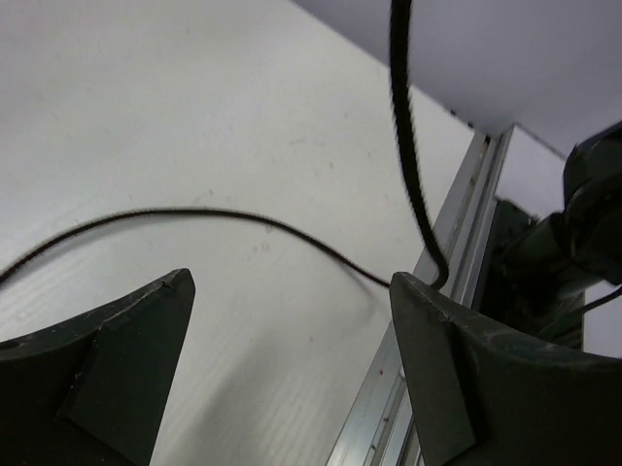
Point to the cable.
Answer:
(244, 216)

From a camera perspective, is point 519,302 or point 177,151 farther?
point 519,302

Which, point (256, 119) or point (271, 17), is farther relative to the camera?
point (271, 17)

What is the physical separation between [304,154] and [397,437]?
0.772ft

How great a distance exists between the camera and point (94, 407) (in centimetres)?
8.4

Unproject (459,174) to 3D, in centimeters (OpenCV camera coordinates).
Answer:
(17.9, -7.2, 43.8)

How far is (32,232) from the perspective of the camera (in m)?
0.21

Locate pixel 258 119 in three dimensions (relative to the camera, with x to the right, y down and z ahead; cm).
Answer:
(-4.2, -10.7, 35.0)

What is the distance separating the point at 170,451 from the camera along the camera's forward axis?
0.18 metres

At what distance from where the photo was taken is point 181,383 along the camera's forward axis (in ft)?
0.65

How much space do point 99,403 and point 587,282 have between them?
319mm

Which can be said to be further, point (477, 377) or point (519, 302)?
point (519, 302)

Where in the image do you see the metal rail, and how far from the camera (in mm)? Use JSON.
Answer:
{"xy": [374, 427], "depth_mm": 226}

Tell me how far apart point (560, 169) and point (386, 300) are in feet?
1.38

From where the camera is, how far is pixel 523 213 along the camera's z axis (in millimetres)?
417

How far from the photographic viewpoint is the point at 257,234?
273mm

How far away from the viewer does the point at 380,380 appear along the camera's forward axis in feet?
0.81

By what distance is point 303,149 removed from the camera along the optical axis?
0.35 metres

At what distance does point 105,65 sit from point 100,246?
17.9 centimetres
